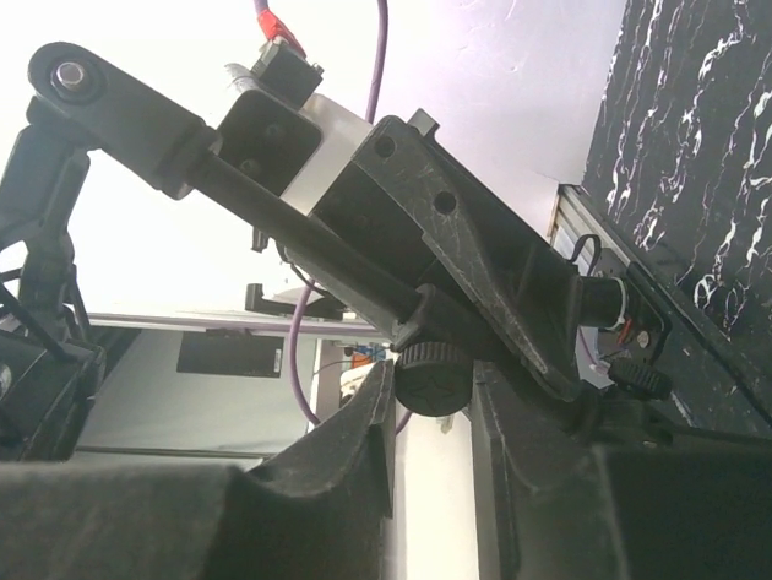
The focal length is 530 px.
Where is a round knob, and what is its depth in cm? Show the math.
Position in the image: (435, 367)
Edge pixels: (434, 342), (434, 416)
Apparent size = 416 - 342 = 74 px
True size ≈ 2.0 cm
Depth = focal length * true size / apparent size = 530 * 2.0 / 74 = 14.3 cm
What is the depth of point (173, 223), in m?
0.850
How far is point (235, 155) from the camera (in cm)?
21.0
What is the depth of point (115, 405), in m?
3.274
